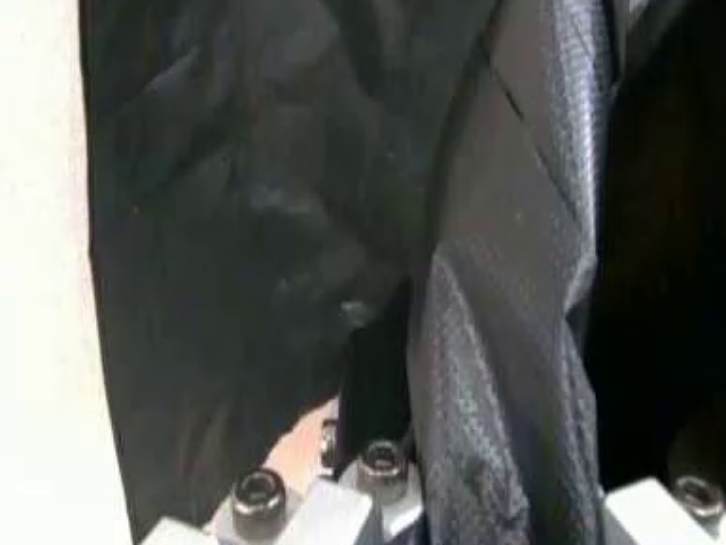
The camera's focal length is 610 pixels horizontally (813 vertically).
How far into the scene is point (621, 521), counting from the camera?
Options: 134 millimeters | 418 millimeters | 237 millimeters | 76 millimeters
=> 76 millimeters
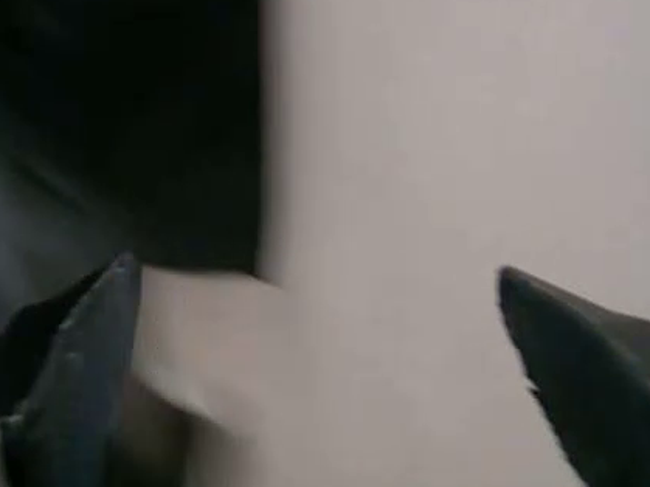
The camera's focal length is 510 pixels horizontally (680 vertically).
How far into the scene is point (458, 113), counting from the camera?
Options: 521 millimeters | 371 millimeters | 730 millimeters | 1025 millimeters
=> 371 millimeters
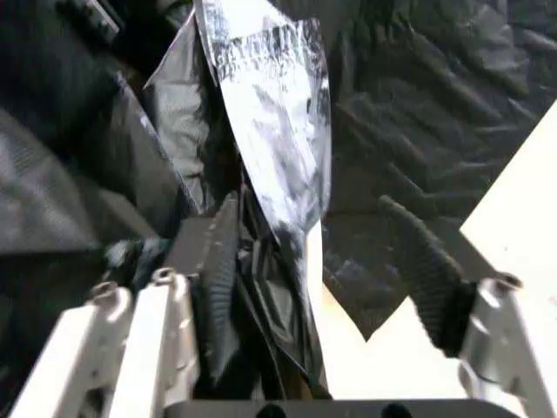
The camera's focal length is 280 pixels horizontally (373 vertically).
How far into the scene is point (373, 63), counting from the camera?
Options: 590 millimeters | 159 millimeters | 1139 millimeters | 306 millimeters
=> 306 millimeters
